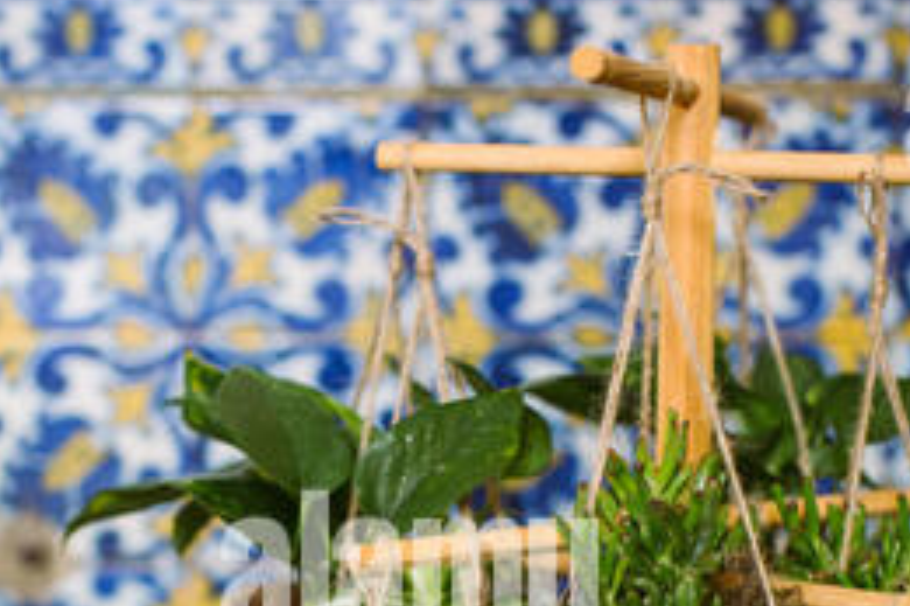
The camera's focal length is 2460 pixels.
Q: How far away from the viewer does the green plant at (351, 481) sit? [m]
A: around 1.237 meters
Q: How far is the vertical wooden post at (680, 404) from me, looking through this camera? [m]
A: around 1.214 meters
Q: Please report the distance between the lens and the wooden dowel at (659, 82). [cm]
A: around 116.3 centimeters
